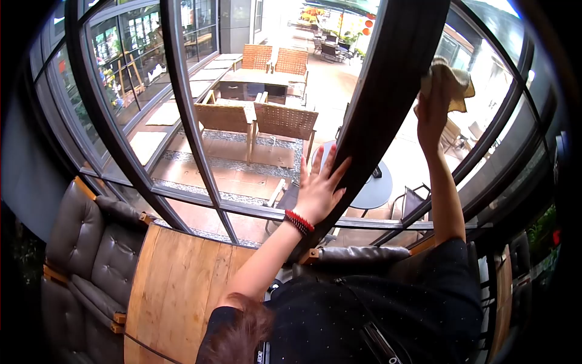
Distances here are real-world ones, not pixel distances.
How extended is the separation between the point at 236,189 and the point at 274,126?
0.746 metres

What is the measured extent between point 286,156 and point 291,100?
137.6cm

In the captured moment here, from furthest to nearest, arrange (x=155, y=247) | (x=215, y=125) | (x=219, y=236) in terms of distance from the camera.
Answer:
1. (x=215, y=125)
2. (x=219, y=236)
3. (x=155, y=247)

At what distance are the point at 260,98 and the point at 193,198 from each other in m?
1.609

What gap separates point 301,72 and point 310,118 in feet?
7.277

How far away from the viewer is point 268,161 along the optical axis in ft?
6.965

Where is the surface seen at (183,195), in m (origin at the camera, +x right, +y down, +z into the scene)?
(-0.389, 0.064, 0.655)

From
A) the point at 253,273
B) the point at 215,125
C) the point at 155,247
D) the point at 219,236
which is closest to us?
the point at 253,273

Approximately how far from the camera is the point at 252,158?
6.990 ft

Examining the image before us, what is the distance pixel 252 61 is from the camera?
3.017 meters

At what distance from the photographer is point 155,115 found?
1.668 meters

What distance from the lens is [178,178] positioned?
5.903ft

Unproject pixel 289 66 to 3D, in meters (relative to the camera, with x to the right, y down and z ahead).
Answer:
(0.114, -2.189, 3.167)

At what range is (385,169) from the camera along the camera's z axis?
155.8 centimetres

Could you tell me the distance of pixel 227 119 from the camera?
5.437ft

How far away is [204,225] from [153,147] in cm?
86.2

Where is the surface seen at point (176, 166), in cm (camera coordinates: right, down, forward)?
(-122.8, -15.1, 188.7)

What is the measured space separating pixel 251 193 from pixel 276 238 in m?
1.552

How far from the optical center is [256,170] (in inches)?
80.00

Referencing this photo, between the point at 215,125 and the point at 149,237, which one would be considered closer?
the point at 149,237

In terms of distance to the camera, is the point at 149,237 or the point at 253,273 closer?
the point at 253,273

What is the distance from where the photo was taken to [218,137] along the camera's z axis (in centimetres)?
226.1
